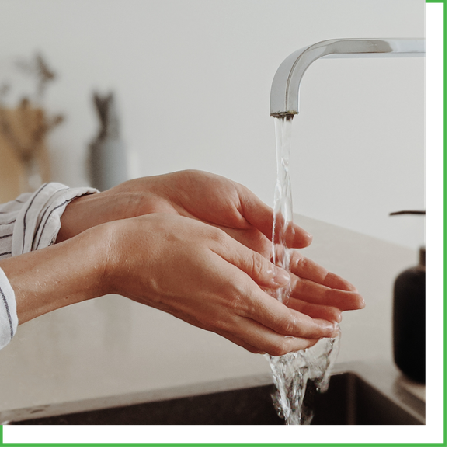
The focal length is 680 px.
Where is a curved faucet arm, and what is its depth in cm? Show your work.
Location: (331, 50)
Endpoints: (272, 87), (424, 39)
Apparent size = sqrt((424 - 272)^2 + (87 - 39)^2) = 159 px
Physical size ≈ 11.8 cm
Distance = focal length * physical size / apparent size = 680 * 11.8 / 159 = 50.5 cm
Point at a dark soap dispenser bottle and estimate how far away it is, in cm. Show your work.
Location: (411, 316)
Endpoints: (411, 378), (414, 210)
Apparent size = sqrt((414 - 411)^2 + (378 - 210)^2) = 168 px
Physical size ≈ 16.6 cm
Distance = focal length * physical size / apparent size = 680 * 16.6 / 168 = 67.2 cm
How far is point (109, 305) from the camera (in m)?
0.87
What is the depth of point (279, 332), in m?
0.57
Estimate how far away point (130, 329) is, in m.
0.79
